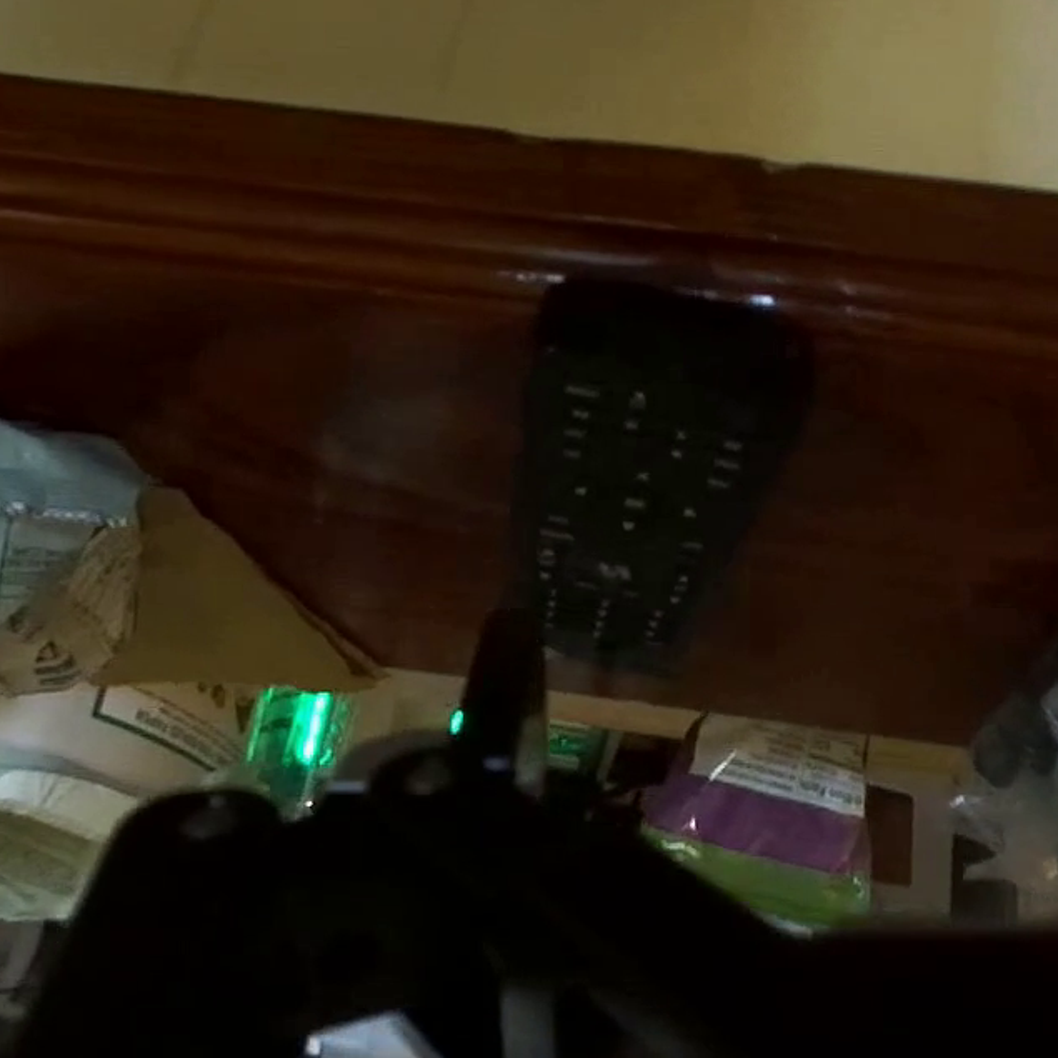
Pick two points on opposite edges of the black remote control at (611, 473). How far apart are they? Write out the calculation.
Real size ≈ 5.6 cm
Edges: (519, 460), (764, 497)
Size in pixels = √((764 − 519)² + (497 − 460)²) = 248 px
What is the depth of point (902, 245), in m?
0.244
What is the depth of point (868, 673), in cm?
39.7
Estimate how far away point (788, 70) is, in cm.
38.7
